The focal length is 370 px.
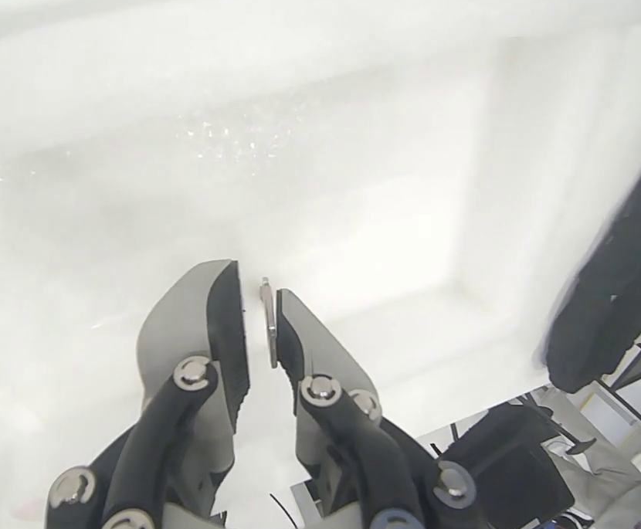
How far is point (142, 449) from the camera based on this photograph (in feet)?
0.23

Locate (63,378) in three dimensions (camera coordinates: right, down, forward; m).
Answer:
(-0.108, 0.048, 0.138)

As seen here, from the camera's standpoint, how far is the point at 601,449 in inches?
85.90

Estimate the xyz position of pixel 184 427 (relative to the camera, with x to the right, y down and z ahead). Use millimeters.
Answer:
(-30, 36, 76)

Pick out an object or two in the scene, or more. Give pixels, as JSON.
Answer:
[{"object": "thin flat metal key", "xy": [269, 323]}]

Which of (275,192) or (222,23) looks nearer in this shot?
(222,23)

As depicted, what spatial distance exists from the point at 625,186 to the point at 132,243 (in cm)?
29.5

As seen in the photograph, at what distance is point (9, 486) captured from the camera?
16.9 cm

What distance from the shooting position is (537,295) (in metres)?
0.29

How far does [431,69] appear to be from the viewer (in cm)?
13.5

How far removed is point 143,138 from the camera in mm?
102

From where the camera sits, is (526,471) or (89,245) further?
(526,471)

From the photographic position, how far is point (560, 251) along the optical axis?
0.27 meters

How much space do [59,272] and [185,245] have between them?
0.04 meters

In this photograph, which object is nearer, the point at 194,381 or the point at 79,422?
the point at 194,381

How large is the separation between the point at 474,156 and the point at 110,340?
16.7 cm

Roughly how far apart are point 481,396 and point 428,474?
0.31 metres

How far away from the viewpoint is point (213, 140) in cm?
11.2
